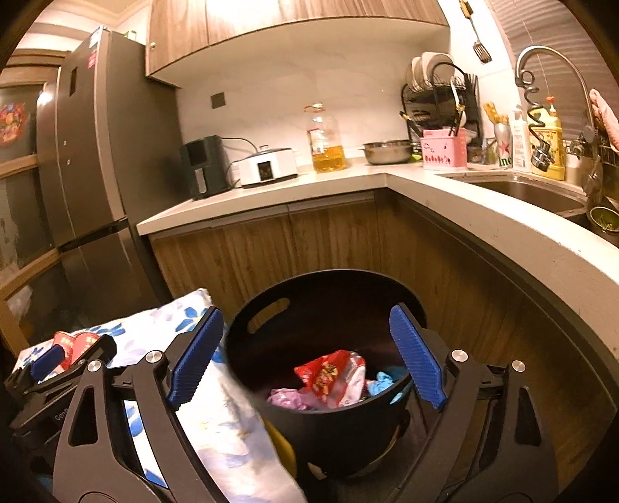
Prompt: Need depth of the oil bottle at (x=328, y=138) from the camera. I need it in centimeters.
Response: Looks like 98.5cm.

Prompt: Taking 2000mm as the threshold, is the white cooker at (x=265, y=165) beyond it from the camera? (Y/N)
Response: N

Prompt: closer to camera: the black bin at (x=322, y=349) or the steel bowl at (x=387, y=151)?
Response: The black bin.

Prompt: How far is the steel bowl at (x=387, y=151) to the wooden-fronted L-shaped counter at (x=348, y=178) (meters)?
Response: About 0.413m apart.

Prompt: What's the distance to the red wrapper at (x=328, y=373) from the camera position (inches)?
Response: The red wrapper at (x=328, y=373) sits about 13.4in away.

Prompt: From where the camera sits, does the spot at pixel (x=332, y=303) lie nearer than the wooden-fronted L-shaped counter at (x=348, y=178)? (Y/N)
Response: Y

